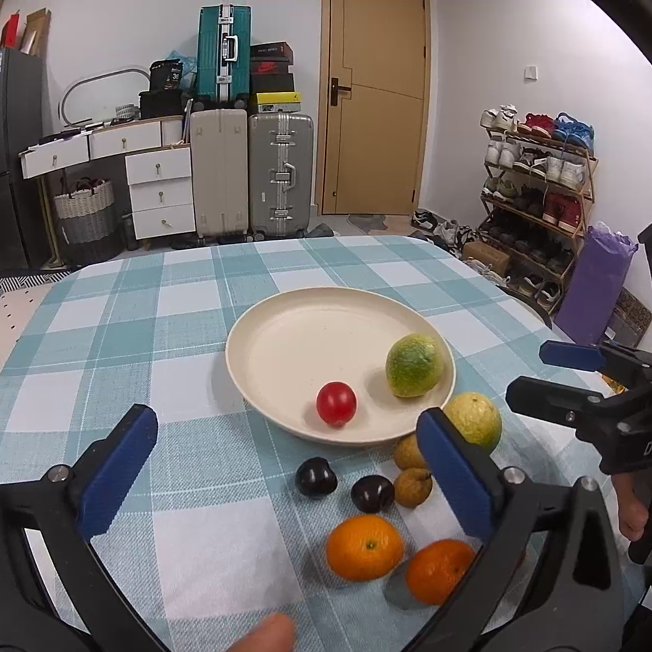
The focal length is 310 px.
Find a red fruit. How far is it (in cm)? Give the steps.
Pixel: (335, 403)
Edge pixels: (320, 418), (352, 389)
Size in pixels = √((352 − 320)² + (418 − 389)²) = 43 px
Real size ≈ 3.4 cm
Depth = focal length × real size / size in pixels = 310 × 3.4 / 43 = 24.5 cm
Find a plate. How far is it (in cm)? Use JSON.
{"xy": [275, 325], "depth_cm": 35.2}
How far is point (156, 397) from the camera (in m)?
0.269
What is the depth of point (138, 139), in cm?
142.0
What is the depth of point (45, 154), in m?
1.165
